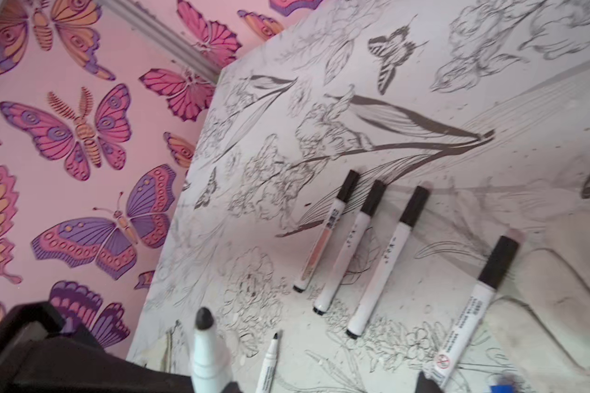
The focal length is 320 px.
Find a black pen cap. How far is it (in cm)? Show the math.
Location: (502, 255)
Edges: (487, 285), (516, 229)
Span in the image = sqrt((516 - 487)^2 + (285 - 229)^2) = 63 px
Actual span: about 4.4 cm
Depth = focal length * actual span / span in the image = 320 * 4.4 / 63 = 22.3 cm
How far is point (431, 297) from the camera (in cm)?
25.1
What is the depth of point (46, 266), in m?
0.61
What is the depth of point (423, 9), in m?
0.35
